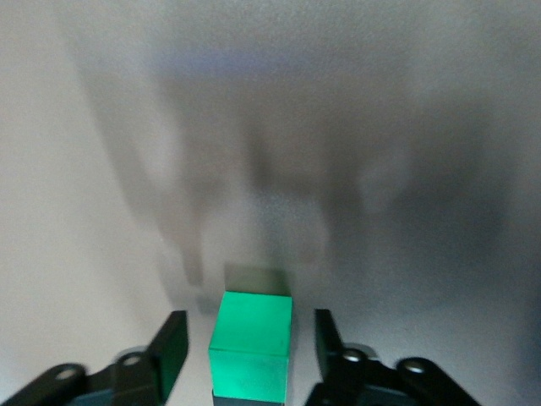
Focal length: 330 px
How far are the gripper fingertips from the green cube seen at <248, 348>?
Close to 2.7 centimeters.
